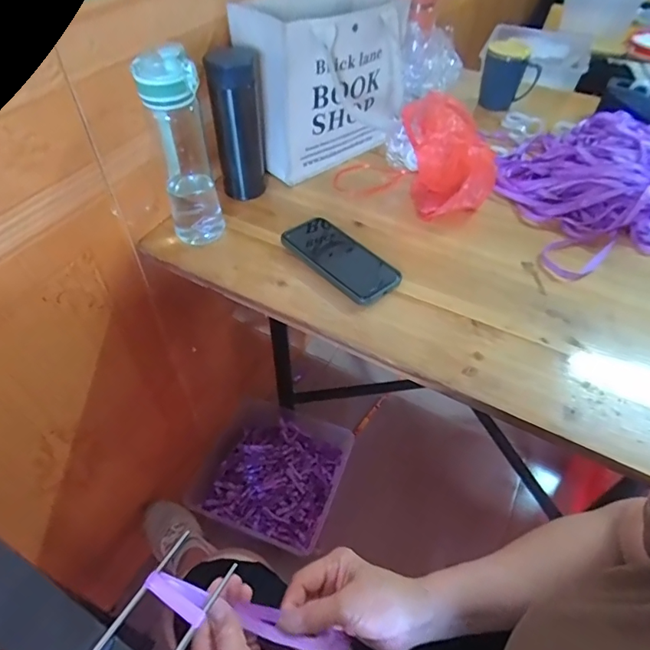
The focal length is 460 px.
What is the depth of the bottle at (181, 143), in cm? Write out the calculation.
Endpoints: (157, 47), (212, 242)
Real size ≈ 25.2 cm
Size in pixels = √((212 - 157)² + (242 - 47)²) = 203 px
Distance from the camera = focal length · real size / size in pixels = 460 · 25.2 / 203 = 57.1 cm
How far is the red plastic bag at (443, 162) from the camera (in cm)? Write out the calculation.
Endpoints: (438, 92), (438, 216)
Real size ≈ 18.1 cm
Size in pixels = 216 - 92 = 124 px
Distance from the camera = focal length · real size / size in pixels = 460 · 18.1 / 124 = 67.1 cm
